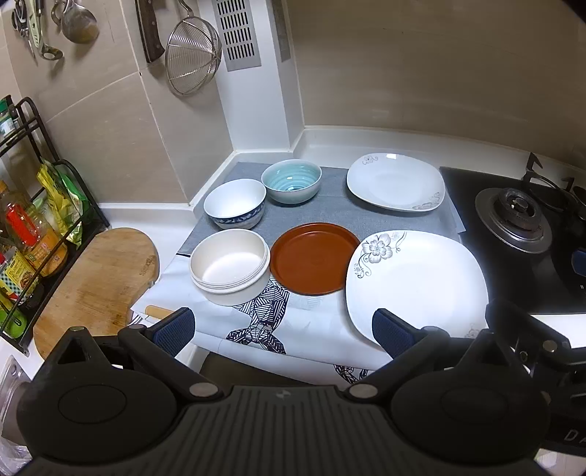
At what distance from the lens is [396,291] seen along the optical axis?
35.3 cm

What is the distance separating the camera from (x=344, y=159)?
61.6cm

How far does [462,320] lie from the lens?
0.989 feet

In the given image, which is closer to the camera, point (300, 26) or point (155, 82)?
point (155, 82)

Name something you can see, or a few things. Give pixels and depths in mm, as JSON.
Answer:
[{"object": "desk", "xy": [329, 141], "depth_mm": 671}]

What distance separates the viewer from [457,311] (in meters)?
0.313

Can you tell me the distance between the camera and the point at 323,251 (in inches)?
17.11

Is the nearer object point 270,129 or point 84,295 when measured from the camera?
point 84,295

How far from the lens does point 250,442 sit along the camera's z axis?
0.143 ft

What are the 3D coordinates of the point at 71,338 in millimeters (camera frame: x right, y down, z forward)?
(-77, 33, 70)

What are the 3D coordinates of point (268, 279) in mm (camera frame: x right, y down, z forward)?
(-28, 50, 405)

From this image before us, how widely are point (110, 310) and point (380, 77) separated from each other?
0.734 metres

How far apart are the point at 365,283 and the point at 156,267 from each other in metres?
0.351

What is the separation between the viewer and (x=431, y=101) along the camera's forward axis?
0.527 meters

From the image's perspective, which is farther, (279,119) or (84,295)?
(279,119)

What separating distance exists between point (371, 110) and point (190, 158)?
44.0cm

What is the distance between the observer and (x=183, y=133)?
0.441 m

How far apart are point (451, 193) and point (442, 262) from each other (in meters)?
0.207
